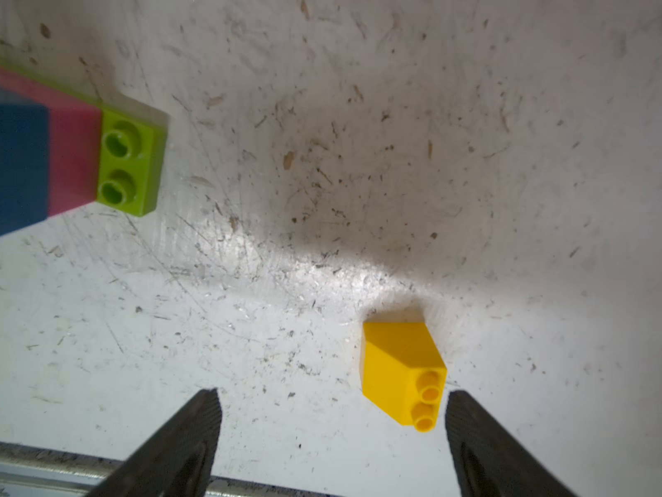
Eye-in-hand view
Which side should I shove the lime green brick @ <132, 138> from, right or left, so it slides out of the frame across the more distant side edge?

left

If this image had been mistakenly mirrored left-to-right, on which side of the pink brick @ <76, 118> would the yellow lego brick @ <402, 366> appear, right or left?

left

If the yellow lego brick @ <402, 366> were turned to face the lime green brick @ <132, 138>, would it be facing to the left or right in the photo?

left

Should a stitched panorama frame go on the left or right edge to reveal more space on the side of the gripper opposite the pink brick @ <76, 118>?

right

